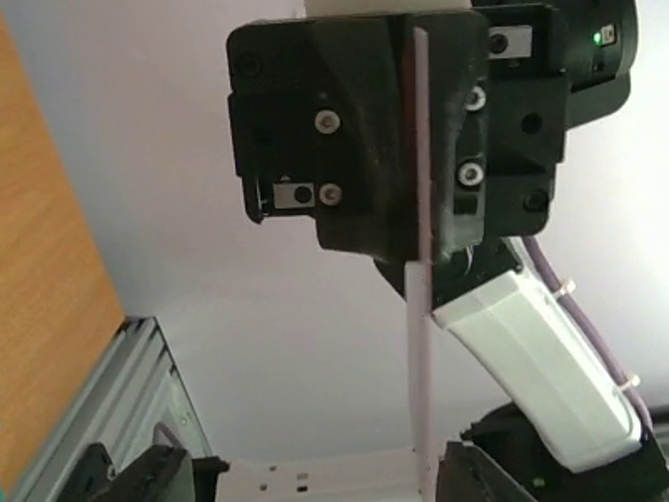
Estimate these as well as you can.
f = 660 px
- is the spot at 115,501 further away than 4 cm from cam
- Yes
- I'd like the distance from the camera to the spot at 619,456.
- Approximately 40.7 cm.
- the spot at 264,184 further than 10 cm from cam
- Yes
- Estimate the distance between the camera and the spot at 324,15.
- Depth: 19.7 cm.
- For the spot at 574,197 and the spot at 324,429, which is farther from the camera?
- That's the spot at 324,429.
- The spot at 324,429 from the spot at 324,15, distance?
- It comes to 73.7 cm.
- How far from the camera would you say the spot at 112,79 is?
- 67.0 cm, roughly.
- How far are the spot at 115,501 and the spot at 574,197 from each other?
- Estimated: 71.0 cm.
